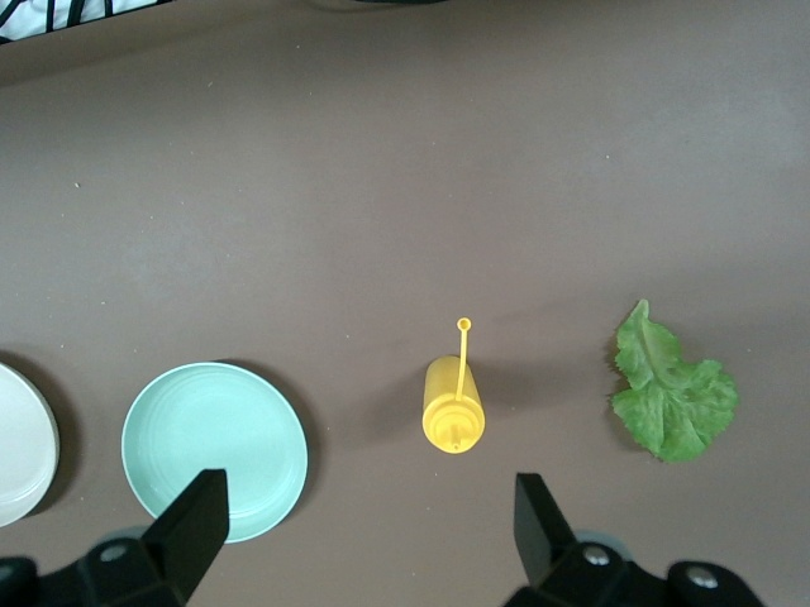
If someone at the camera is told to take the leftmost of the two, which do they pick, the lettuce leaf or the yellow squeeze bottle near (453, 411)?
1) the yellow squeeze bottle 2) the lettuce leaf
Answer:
1) the yellow squeeze bottle
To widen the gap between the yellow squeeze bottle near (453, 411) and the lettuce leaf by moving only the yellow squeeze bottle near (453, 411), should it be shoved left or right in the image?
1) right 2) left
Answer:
2) left
